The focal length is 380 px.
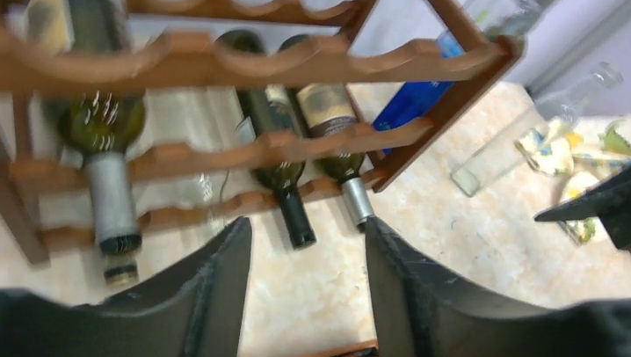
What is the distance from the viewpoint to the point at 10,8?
0.342 meters

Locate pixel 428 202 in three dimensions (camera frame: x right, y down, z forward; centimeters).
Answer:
(17.5, 3.7, 59.1)

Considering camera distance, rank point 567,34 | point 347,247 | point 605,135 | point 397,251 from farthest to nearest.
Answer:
point 567,34 → point 605,135 → point 347,247 → point 397,251

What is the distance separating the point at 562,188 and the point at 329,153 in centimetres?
59.7

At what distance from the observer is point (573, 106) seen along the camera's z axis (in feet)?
1.589

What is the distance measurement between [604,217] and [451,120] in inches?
7.24

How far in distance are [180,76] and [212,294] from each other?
0.171m

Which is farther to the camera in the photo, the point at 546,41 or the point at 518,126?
the point at 546,41

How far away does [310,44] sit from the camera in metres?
0.255

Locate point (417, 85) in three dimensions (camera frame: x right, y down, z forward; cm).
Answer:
(13.7, -12.5, 51.4)

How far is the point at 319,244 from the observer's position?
478 millimetres

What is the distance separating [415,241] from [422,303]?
1.602ft

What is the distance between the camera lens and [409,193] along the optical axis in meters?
0.586

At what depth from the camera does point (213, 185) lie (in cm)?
46.1

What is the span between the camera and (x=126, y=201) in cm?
25.9

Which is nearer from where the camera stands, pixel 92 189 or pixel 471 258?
pixel 92 189

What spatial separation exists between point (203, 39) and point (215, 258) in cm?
15.8

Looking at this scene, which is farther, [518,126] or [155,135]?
[518,126]

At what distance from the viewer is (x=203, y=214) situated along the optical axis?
41.2 cm

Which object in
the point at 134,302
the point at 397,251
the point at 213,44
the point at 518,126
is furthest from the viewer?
the point at 518,126

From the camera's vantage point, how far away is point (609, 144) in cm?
75.5

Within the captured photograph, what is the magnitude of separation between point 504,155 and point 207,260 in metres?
0.559

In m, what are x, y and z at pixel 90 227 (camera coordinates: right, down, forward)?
(-0.216, 0.047, 0.358)
